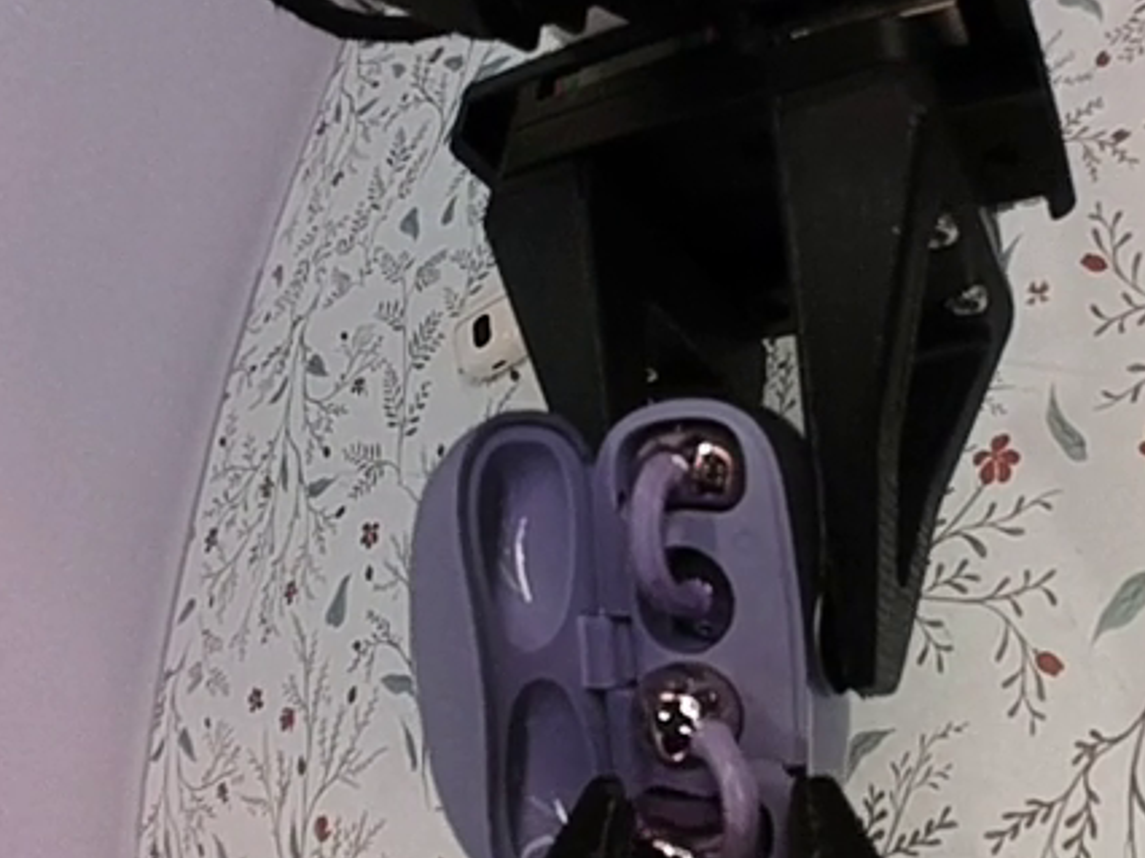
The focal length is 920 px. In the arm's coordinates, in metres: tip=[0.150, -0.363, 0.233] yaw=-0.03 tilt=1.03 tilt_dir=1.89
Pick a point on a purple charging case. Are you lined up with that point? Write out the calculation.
Purple charging case: at (536, 644)
Spot straight below the gripper: (712, 812)
Offset right in the picture: about -0.021 m
Offset up in the picture: about 0.020 m
Picture right, in the arm's axes = (cos(yaw), sin(yaw)) = (cos(-0.03), sin(-0.03)) = (1.000, -0.030)
Picture up, in the arm's axes = (-sin(yaw), cos(yaw)) = (0.030, 1.000)
Move = offset right * picture right + offset up * picture up = -0.021 * (1.000, -0.030) + 0.020 * (0.030, 1.000) = (-0.020, 0.021) m
Goal = tip + move = (0.150, -0.363) + (-0.020, 0.021) = (0.130, -0.342) m
Distance to move = sqrt((-0.020)^2 + 0.021^2) = 0.029 m
Lined up (within 0.02 m)? 0.029 >= 0.02, so no
